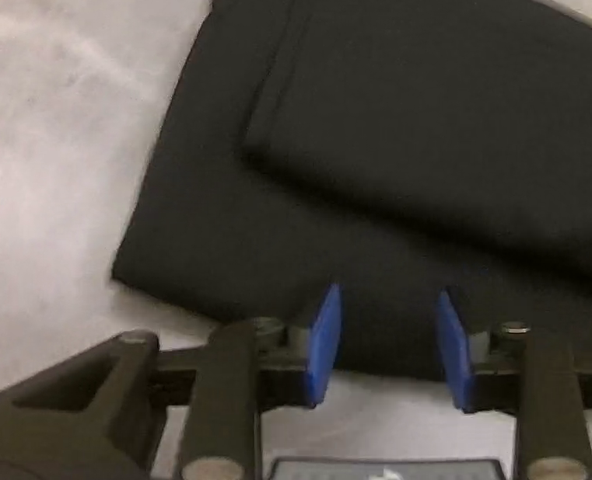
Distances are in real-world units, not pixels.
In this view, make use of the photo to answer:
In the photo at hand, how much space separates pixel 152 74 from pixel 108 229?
3.05 inches

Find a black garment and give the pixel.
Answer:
(423, 138)

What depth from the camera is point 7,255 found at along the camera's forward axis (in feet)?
0.571

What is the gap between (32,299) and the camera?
0.169 metres

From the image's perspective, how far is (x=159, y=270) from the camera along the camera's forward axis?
0.580 feet

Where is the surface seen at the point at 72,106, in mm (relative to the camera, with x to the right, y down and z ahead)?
(-88, -49, 212)

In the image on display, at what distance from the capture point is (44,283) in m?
0.173

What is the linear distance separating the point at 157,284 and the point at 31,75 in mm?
109

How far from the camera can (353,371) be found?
0.588 feet

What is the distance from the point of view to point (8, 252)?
175mm

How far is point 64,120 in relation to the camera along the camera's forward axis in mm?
208

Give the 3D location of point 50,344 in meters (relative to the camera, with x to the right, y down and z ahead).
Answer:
(-0.074, 0.033, 0.163)

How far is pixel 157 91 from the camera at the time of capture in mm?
228
